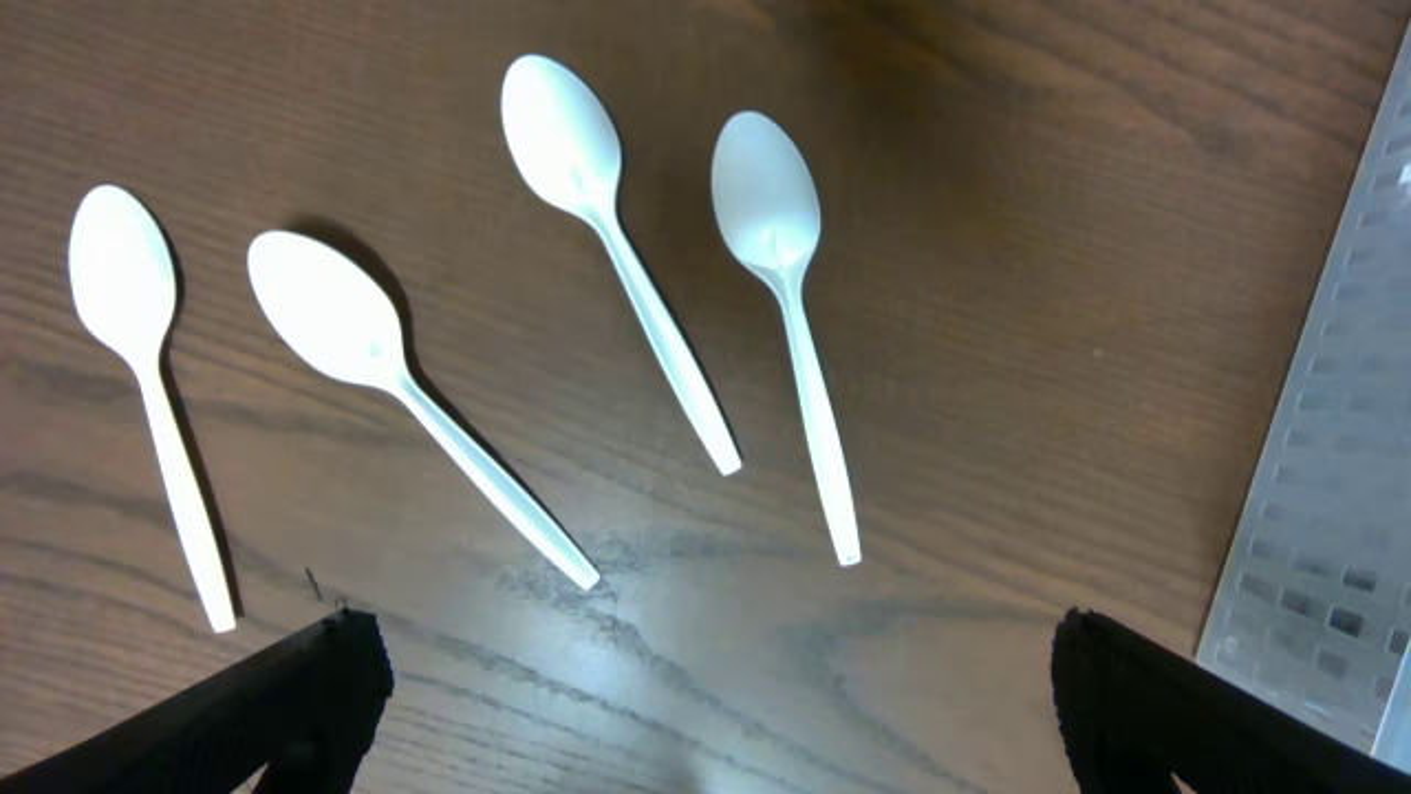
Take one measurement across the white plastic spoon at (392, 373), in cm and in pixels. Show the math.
True span ≈ 17.5 cm
Edges: (257, 238), (597, 578)
Apparent span = sqrt((597 - 257)^2 + (578 - 238)^2) = 481 px
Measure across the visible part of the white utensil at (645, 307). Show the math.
True span ≈ 16.9 cm
Edges: (520, 57), (728, 474)
Apparent span = sqrt((728 - 520)^2 + (474 - 57)^2) = 466 px
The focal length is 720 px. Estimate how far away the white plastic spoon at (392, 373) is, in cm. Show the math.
Depth = focal length * true span / apparent span = 720 * 17.5 / 481 = 26.2 cm
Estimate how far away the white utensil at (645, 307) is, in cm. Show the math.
Depth = focal length * true span / apparent span = 720 * 16.9 / 466 = 26.1 cm
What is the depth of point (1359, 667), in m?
0.203
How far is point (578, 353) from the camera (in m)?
0.263
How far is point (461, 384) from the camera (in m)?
0.263
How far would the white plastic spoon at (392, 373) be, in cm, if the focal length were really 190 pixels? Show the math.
Depth = focal length * true span / apparent span = 190 * 17.5 / 481 = 6.9 cm
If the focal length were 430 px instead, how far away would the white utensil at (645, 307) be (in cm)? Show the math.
Depth = focal length * true span / apparent span = 430 * 16.9 / 466 = 15.6 cm
